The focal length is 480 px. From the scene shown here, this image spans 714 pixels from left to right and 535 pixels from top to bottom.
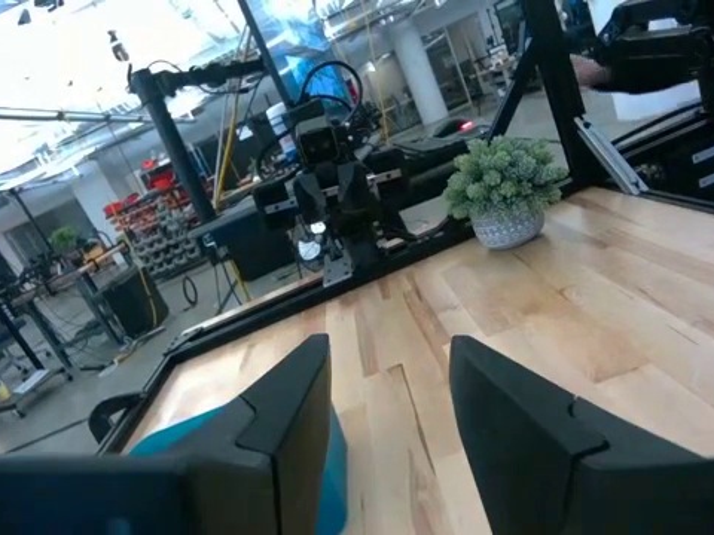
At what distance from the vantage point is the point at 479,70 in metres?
3.643

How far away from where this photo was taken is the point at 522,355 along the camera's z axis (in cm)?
33.4

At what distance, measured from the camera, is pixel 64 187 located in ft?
12.279

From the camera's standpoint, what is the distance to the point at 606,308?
0.341 meters

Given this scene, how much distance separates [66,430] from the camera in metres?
2.451

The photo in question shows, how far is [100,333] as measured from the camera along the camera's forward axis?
11.963ft

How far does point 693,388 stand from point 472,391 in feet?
0.768

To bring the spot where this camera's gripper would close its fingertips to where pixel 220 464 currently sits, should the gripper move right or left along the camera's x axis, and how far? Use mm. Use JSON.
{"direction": "left", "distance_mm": 20}

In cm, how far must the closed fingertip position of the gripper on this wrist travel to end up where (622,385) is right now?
22.9

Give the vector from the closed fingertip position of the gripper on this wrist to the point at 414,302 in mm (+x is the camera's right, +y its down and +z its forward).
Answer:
(46, 13, 347)

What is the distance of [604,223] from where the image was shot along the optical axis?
43.8 cm

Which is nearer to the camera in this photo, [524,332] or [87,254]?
[524,332]

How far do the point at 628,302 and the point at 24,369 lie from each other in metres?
4.092

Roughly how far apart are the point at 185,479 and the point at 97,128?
14.524 ft

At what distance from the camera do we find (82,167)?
378.6 cm

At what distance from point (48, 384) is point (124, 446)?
3.322 m

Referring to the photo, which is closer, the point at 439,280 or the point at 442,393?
the point at 442,393

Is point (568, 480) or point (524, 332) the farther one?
point (524, 332)

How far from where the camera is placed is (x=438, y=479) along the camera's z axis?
275mm

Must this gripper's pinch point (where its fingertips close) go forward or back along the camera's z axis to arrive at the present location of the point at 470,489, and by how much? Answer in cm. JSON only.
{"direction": "forward", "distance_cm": 15.2}

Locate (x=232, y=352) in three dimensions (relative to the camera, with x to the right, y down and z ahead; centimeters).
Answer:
(-13.6, 9.3, 52.2)

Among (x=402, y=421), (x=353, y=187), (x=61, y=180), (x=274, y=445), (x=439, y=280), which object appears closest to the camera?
(x=274, y=445)

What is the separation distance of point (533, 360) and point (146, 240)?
3.631m

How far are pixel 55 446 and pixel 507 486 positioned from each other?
2846mm

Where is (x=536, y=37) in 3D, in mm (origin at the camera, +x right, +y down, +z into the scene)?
(241, -309, 650)

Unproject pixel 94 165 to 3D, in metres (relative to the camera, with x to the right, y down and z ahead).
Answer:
(-2.112, -0.820, 3.818)

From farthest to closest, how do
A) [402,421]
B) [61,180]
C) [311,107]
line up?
[61,180]
[311,107]
[402,421]
